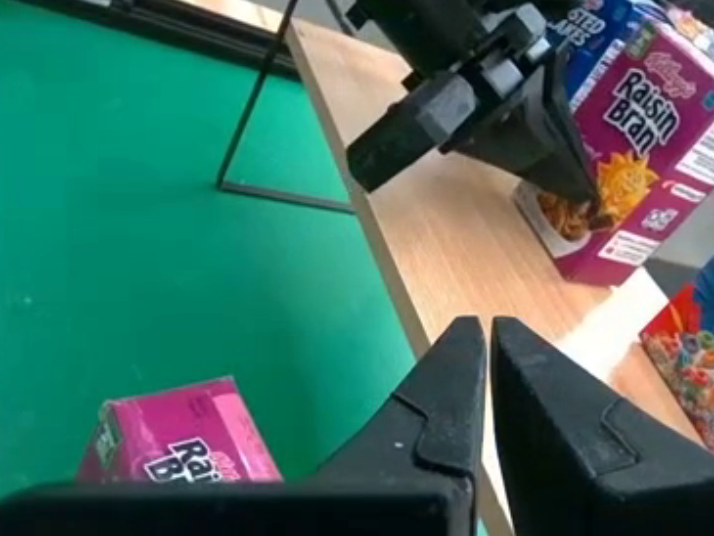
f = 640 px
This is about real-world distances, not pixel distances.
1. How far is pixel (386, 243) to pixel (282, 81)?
~0.453 m.
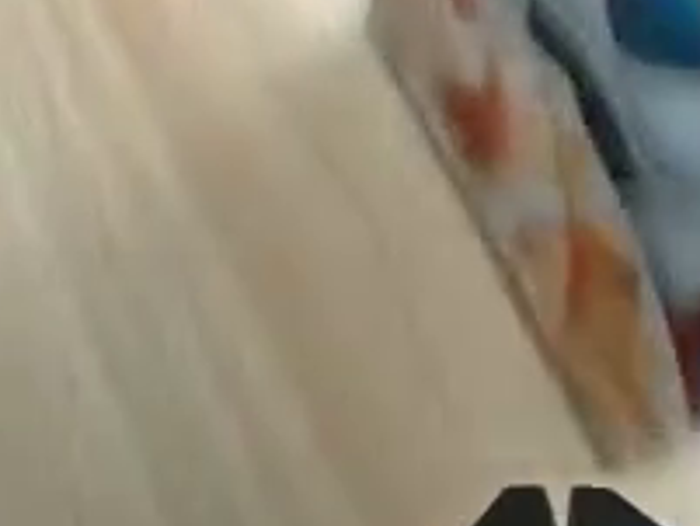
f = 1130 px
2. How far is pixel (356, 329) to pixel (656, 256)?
~0.036 m.
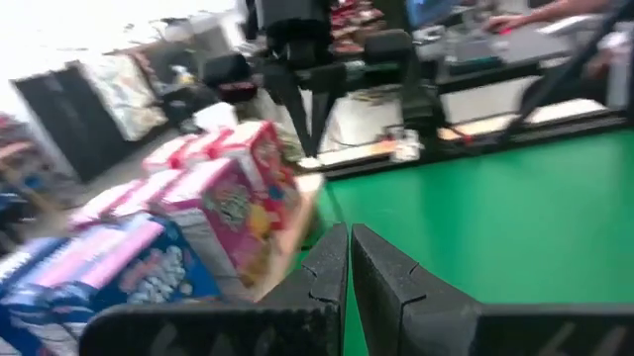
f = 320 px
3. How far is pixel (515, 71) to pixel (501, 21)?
~0.546 m.
